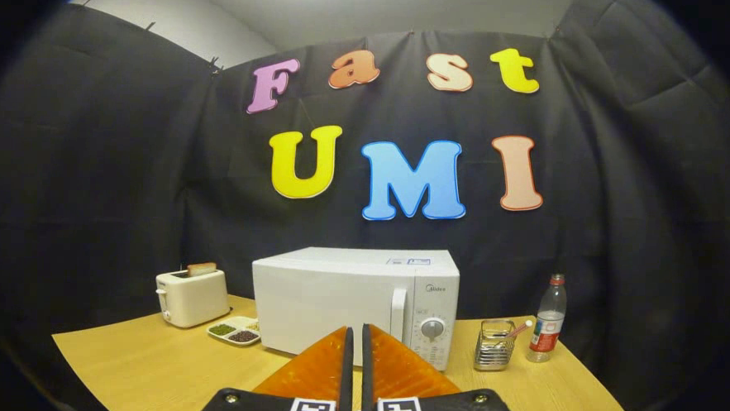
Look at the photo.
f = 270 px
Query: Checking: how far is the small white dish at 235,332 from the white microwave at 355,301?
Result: 40.5 centimeters.
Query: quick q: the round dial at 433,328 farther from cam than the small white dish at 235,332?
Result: No.
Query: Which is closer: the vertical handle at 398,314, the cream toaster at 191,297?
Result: The vertical handle.
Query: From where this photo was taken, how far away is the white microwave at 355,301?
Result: 44.1 centimeters.
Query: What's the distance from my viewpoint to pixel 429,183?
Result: 89.2 centimeters.
